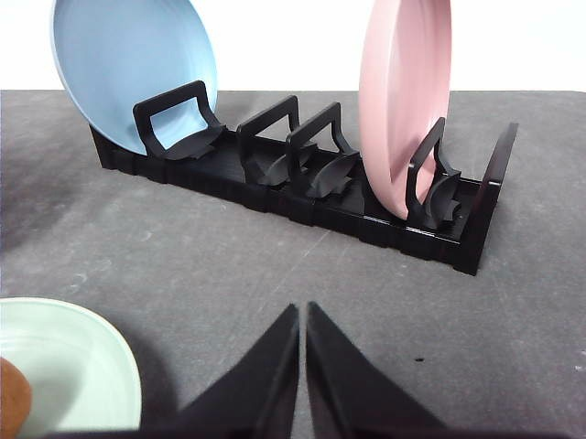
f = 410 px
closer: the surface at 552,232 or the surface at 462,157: The surface at 552,232
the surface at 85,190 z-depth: 16.7 inches
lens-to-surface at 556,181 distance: 16.8 inches
